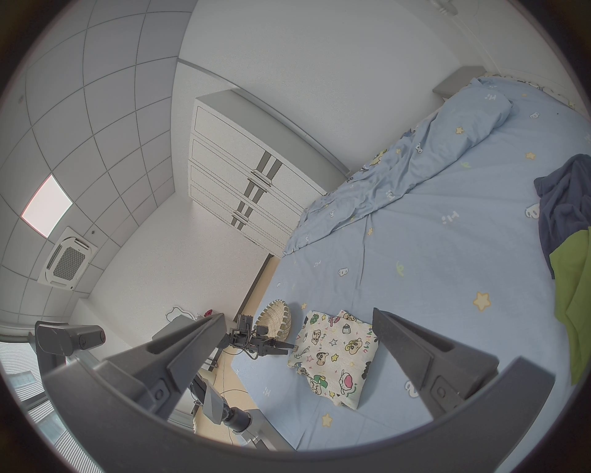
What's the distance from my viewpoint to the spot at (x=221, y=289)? The spot at (x=221, y=289) sits about 327.2 cm away.
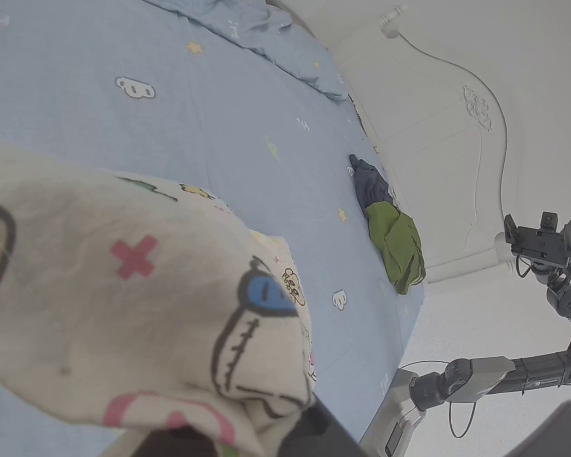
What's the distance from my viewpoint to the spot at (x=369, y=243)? The spot at (x=369, y=243) sits about 62.5 cm away.
